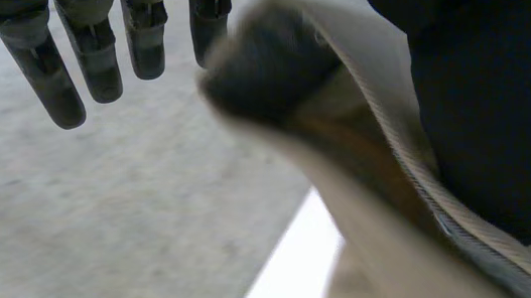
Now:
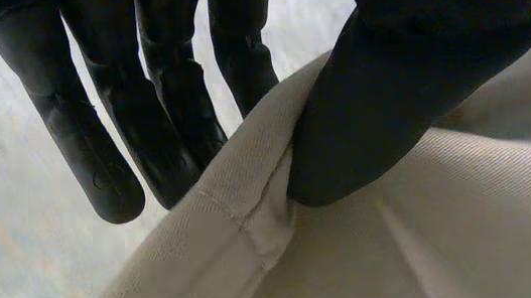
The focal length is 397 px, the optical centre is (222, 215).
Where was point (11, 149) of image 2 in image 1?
out of view
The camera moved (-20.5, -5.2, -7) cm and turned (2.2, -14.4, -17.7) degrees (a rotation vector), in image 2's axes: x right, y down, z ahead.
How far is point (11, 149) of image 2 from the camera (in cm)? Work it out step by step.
Same point in image 1: out of view, so can't triangulate
Depth ≈ 71.0 cm
